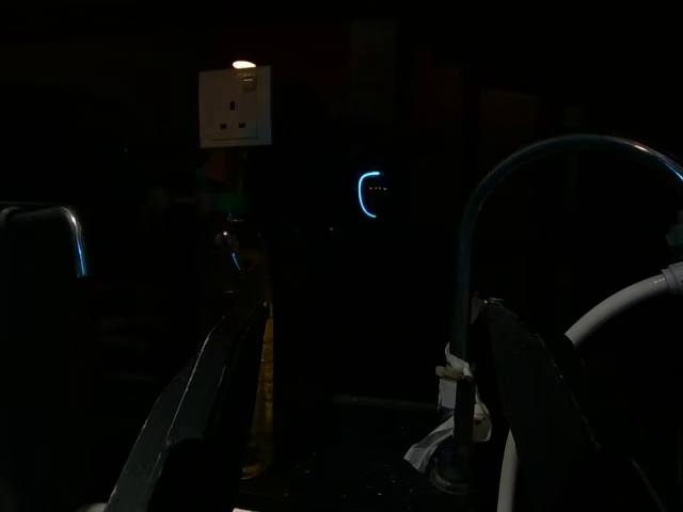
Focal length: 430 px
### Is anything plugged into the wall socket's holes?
No, they are empty

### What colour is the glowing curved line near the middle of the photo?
Light blue

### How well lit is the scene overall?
Very dark

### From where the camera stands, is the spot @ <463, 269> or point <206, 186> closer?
the spot @ <463, 269>

